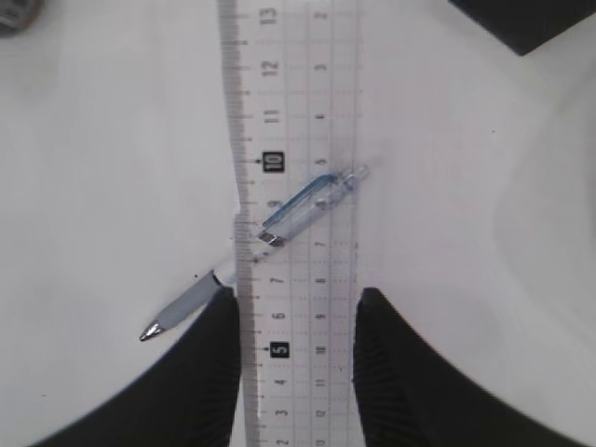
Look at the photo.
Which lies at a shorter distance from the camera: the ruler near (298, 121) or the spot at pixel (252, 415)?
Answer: the ruler near (298, 121)
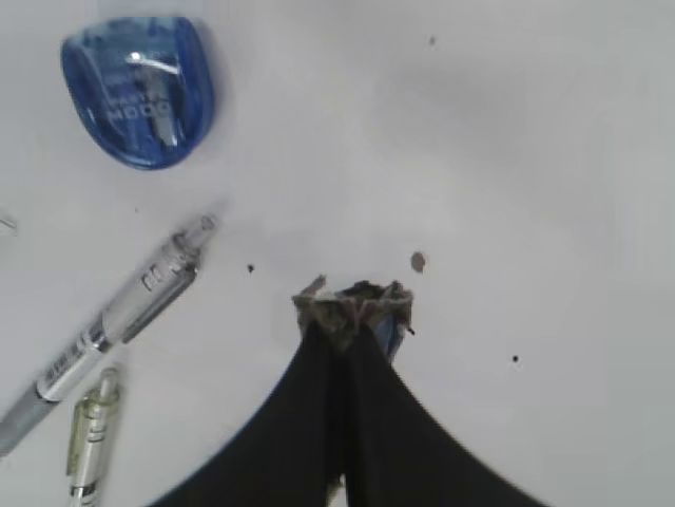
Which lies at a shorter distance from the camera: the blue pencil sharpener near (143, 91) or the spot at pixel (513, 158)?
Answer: the blue pencil sharpener near (143, 91)
